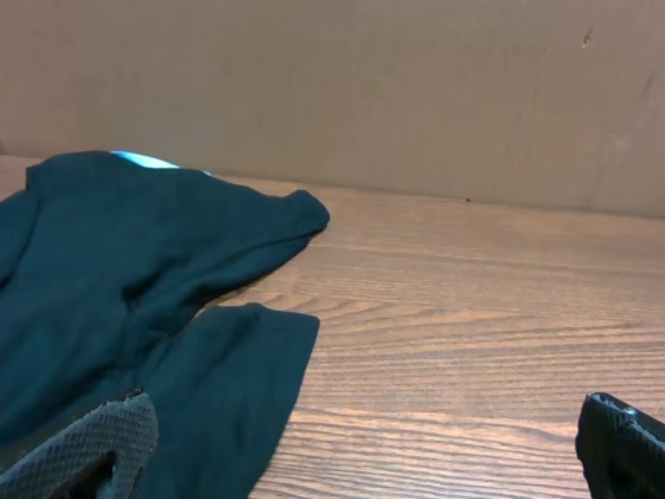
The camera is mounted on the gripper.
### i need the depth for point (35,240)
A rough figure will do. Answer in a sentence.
Point (35,240) lies at roughly 41 cm from the camera.

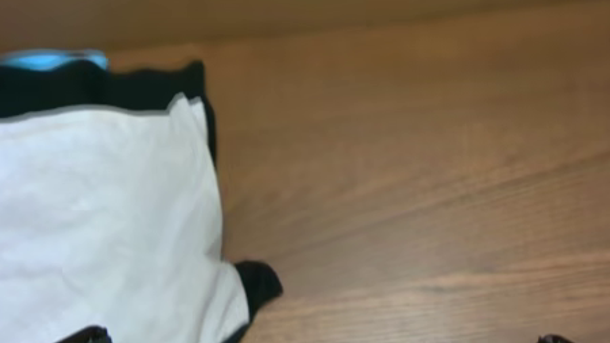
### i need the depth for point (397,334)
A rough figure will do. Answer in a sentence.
Point (397,334) lies at roughly 37 cm from the camera.

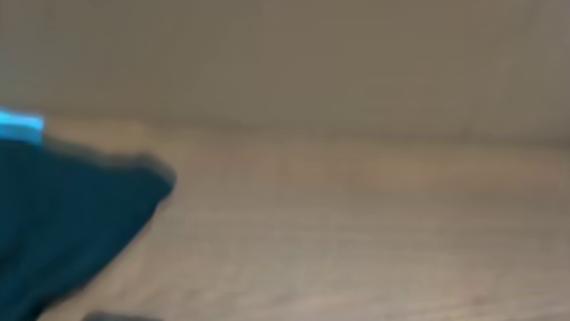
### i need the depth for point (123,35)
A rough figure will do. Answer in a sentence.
Point (123,35) lies at roughly 54 cm from the camera.

